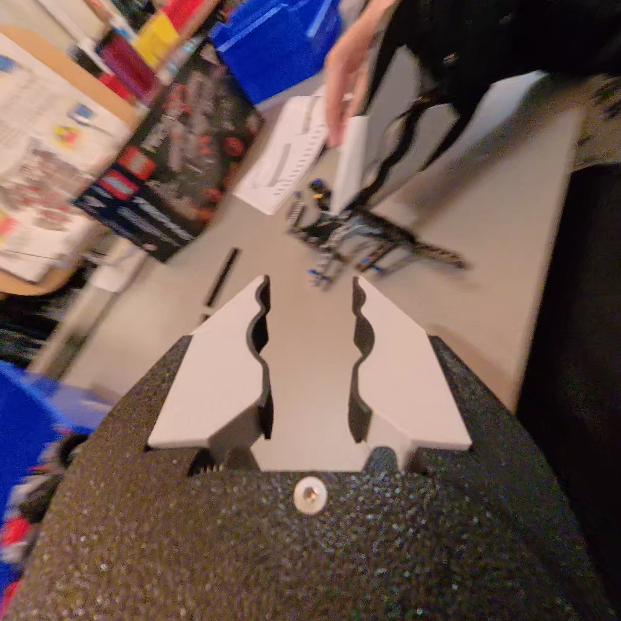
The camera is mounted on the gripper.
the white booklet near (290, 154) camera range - 39.4 cm
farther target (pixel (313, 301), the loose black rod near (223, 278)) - the loose black rod near (223, 278)
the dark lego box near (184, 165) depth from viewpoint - 39.8 cm
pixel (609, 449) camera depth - 14.2 cm
